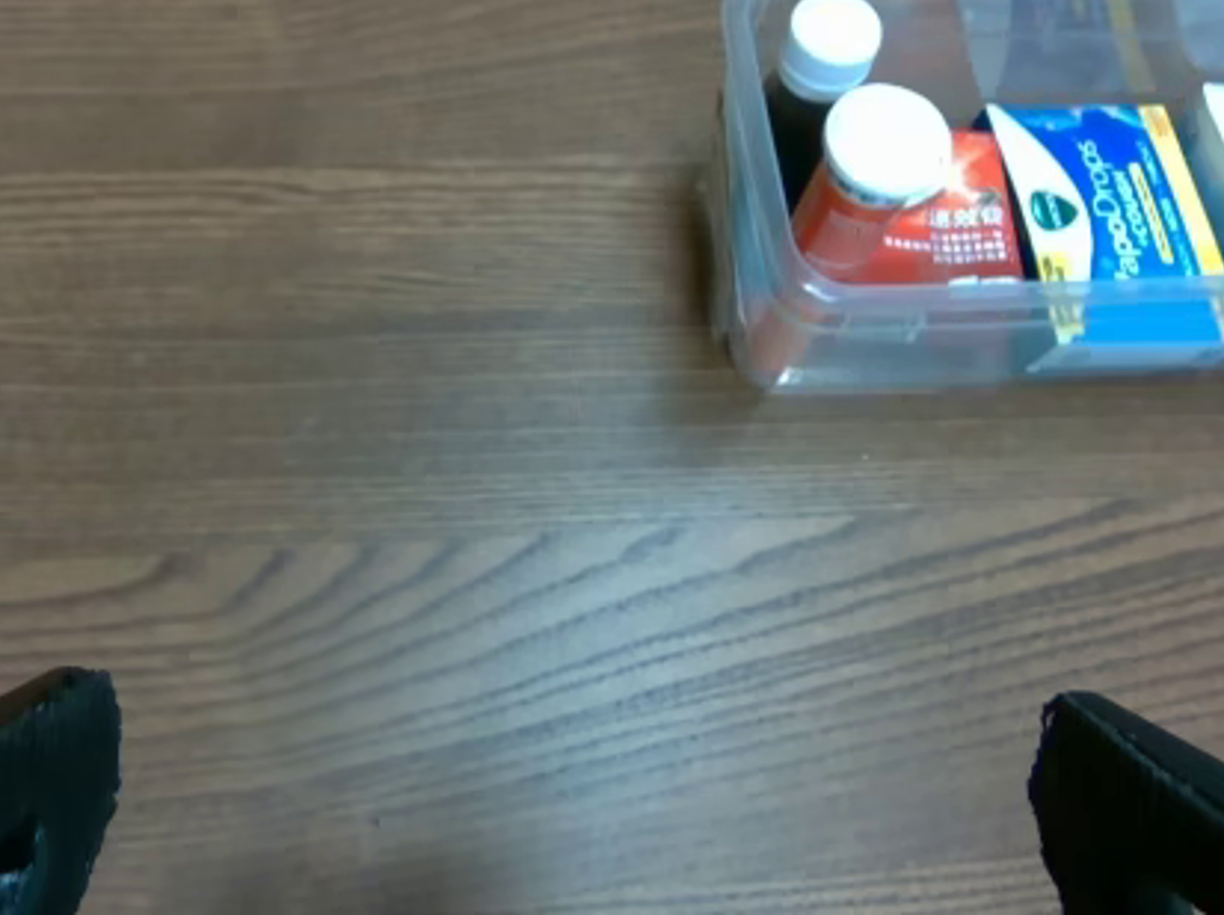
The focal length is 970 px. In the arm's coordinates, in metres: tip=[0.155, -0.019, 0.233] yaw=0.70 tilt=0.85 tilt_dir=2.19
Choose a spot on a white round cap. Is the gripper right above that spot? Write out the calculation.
White round cap: at (837, 31)
Going straight down, the gripper lands at: (501, 767)
Gap right in the picture ~ 0.095 m
Gap up in the picture ~ 0.213 m
Picture right, in the arm's axes = (cos(yaw), sin(yaw)) = (cos(0.70), sin(0.70)) = (0.765, 0.644)
Picture up, in the arm's axes = (-sin(yaw), cos(yaw)) = (-0.644, 0.765)
Move = gap right * picture right + gap up * picture up = 0.095 * (0.765, 0.644) + 0.213 * (-0.644, 0.765) = (-0.064, 0.224) m
Target = tip + move = (0.155, -0.019) + (-0.064, 0.224) = (0.091, 0.205) m
Length of the move = sqrt((-0.064)**2 + 0.224**2) = 0.233 m
Lined up (within 0.02 m)? 0.233 >= 0.02, so no
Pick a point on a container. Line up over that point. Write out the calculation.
Container: at (1112, 31)
Going straight down, the gripper lands at: (501, 767)
Gap right in the picture ~ 0.225 m
Gap up in the picture ~ 0.266 m
Picture right, in the arm's axes = (cos(yaw), sin(yaw)) = (cos(0.70), sin(0.70)) = (0.765, 0.644)
Picture up, in the arm's axes = (-sin(yaw), cos(yaw)) = (-0.644, 0.765)
Move = gap right * picture right + gap up * picture up = 0.225 * (0.765, 0.644) + 0.266 * (-0.644, 0.765) = (0.001, 0.348) m
Target = tip + move = (0.155, -0.019) + (0.001, 0.348) = (0.156, 0.329) m
Length of the move = sqrt(0.001**2 + 0.348**2) = 0.348 m
Lined up already (within 0.02 m)? 0.348 >= 0.02, so no
